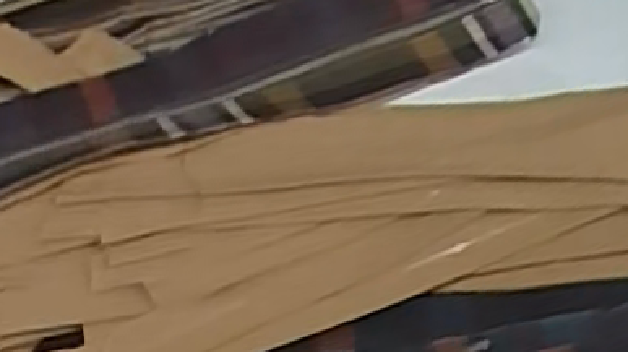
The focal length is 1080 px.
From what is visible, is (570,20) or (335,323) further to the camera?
(570,20)

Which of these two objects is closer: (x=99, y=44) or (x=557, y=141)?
(x=557, y=141)

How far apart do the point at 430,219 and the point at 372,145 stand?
0.150 ft

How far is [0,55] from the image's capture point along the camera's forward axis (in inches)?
17.11

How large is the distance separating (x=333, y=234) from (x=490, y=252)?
51mm

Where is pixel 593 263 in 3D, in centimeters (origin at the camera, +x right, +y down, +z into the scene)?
(8.8, 2.8, 33.9)

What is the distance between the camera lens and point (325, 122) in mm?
404

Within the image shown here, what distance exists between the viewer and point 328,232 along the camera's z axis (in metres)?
0.35

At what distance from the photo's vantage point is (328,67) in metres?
0.43

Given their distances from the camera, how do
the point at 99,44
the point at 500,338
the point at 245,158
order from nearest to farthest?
the point at 500,338
the point at 245,158
the point at 99,44

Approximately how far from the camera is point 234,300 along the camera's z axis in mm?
327

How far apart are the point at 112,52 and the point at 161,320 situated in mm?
158

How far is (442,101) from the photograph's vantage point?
0.44 metres

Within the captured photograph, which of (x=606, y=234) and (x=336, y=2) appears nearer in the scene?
(x=606, y=234)

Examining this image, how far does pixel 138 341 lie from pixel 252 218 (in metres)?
0.06

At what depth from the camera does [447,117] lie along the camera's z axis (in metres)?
0.41

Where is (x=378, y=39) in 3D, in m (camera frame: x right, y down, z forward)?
(0.026, -0.055, 0.445)

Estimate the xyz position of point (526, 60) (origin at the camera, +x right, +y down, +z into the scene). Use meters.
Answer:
(0.089, -0.048, 0.457)

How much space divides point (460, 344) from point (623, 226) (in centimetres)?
7.6

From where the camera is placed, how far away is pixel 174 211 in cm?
36.2

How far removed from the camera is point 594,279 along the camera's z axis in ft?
1.09

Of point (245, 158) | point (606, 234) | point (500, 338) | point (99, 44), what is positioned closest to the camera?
point (500, 338)

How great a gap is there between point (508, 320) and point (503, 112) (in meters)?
0.11
